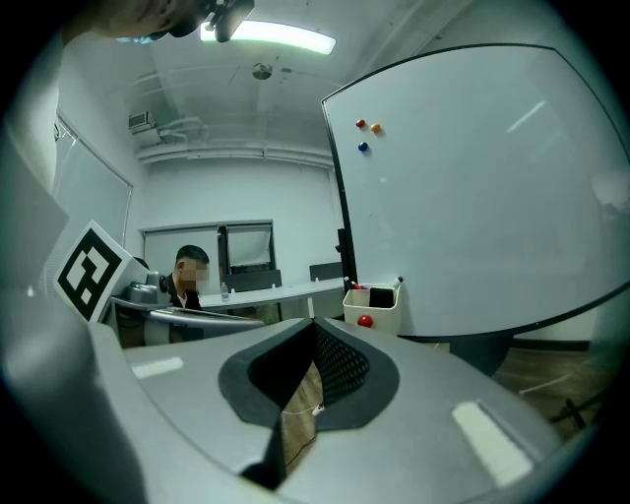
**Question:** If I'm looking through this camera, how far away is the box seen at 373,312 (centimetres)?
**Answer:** Looks like 27.6 cm.

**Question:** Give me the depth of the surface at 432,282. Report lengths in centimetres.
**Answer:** Close to 28.6 cm.

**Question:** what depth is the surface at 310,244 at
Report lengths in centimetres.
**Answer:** Maybe 239.3 cm.

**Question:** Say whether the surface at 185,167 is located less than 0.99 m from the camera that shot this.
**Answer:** Nope

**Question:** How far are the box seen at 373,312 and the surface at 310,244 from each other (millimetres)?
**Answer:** They're about 2132 mm apart.

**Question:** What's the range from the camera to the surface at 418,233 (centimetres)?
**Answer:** Estimated at 30.9 cm.

